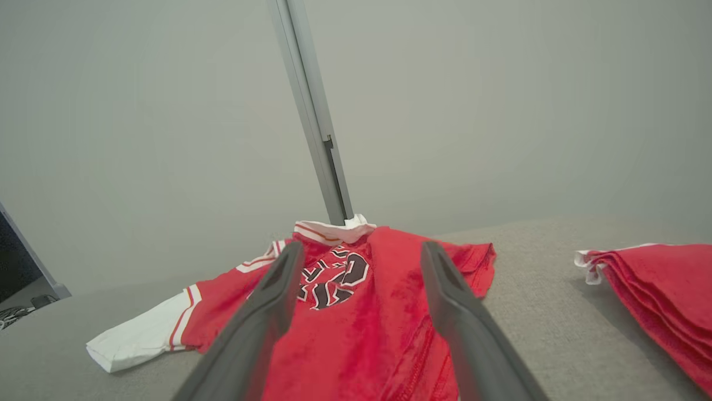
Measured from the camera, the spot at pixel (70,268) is 0.866 m away.
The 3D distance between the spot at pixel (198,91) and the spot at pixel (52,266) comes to 0.776 m.
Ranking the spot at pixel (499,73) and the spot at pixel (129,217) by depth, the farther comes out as the spot at pixel (129,217).
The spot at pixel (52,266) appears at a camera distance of 0.868 m.
